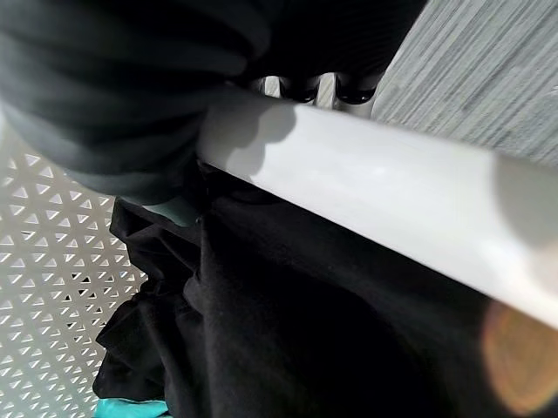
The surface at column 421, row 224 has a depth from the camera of 0.061 m.
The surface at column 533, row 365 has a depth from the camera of 0.063 m.
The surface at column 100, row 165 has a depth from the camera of 0.061 m.
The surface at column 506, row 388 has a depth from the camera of 0.066 m.
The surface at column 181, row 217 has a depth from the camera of 0.095 m.
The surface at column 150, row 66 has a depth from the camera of 0.049 m.
